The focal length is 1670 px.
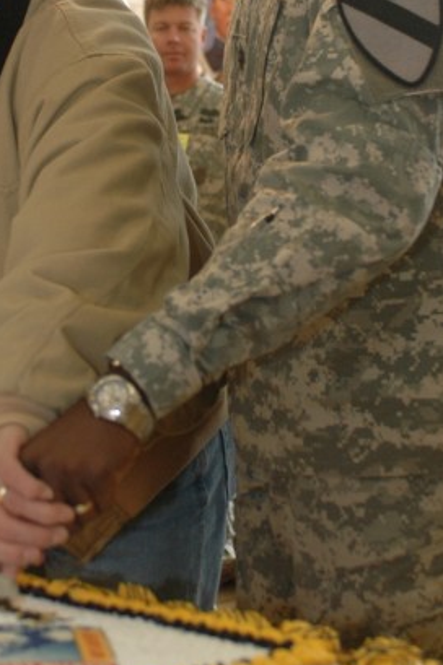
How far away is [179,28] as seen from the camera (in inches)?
201

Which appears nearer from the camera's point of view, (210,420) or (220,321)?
(220,321)

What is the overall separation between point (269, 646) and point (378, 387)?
0.40 meters

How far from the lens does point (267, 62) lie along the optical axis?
1755mm

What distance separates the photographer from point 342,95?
150 centimetres

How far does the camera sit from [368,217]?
1.46 metres

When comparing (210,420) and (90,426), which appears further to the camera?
(210,420)

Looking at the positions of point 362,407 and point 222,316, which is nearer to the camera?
point 222,316

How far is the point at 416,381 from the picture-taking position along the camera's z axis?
1675 millimetres

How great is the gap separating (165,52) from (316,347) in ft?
11.5

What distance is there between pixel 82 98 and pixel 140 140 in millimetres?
78

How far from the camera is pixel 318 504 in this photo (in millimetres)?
1735

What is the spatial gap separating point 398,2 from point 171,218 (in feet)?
1.20

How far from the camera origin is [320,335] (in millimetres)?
1711

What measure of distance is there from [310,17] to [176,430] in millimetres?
463

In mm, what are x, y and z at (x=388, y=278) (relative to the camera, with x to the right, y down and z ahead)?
(166, -54, 1673)

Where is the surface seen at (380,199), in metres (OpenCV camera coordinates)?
(0.14, -0.12, 1.46)

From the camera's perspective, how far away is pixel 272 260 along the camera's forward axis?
1433mm

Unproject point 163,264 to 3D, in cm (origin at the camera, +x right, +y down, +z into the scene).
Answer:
(-6, -7, 170)

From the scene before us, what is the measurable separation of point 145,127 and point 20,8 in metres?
0.22

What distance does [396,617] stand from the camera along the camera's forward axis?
1706 mm
